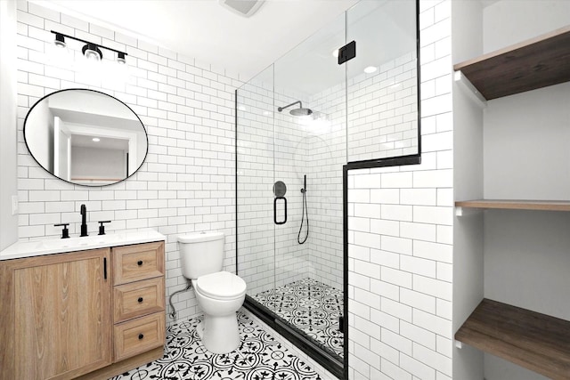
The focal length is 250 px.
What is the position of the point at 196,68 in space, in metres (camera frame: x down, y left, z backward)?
(-1.26, 0.92, -2.55)

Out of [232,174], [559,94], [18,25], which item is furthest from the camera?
[232,174]

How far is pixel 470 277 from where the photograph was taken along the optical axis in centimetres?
131

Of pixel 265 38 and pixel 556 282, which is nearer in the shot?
pixel 556 282

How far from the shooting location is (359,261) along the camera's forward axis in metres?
1.51

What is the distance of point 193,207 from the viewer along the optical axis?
100 inches

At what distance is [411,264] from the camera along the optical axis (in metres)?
1.25

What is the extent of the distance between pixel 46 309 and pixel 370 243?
6.53 ft

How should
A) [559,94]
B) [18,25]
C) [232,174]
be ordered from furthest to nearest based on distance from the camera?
[232,174]
[18,25]
[559,94]

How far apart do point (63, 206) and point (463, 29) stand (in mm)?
2845

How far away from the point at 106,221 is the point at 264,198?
1359mm

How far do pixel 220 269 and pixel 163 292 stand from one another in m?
0.65

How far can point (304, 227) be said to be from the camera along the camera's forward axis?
2223mm

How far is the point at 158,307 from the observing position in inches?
74.9

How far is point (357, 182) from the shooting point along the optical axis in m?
1.51

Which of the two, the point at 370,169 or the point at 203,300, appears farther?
the point at 203,300

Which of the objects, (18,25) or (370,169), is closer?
(370,169)

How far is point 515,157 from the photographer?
1386mm

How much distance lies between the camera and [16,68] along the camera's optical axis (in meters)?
1.74

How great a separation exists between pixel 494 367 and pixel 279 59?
9.07 ft

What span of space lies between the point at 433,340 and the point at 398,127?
3.51ft

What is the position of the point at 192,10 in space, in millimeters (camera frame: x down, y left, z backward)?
(-1363, 698, -1867)

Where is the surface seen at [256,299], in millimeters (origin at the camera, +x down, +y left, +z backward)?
(1126, 288, -2533)
